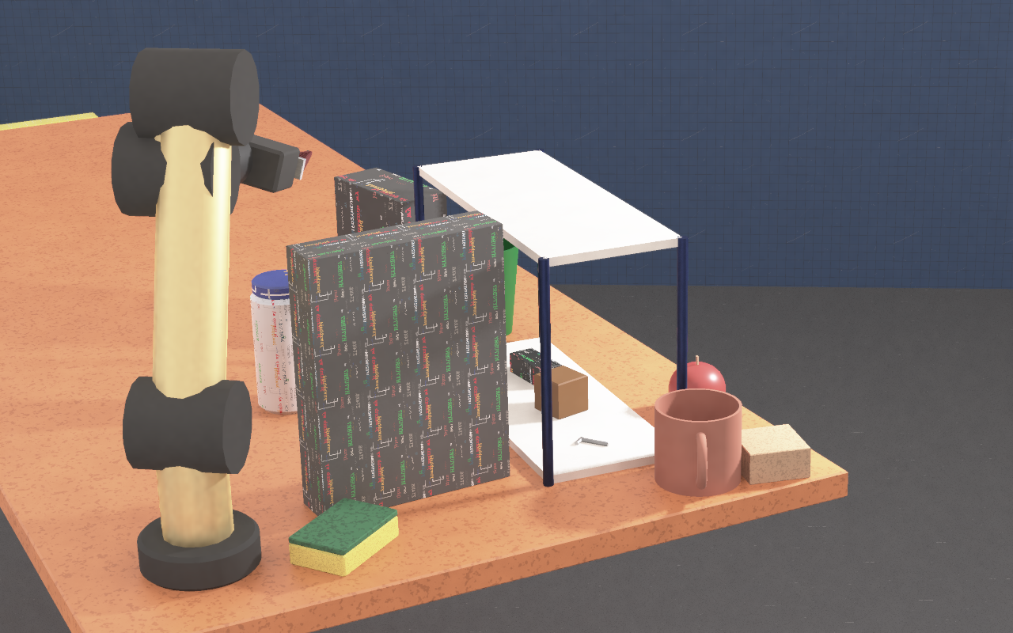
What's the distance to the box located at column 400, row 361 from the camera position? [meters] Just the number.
1.92

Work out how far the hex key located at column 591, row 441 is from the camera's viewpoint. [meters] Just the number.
2.07

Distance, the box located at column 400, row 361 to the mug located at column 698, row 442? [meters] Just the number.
0.30

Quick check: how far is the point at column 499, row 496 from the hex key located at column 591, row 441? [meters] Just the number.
0.14

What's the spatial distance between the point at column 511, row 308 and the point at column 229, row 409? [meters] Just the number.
0.69

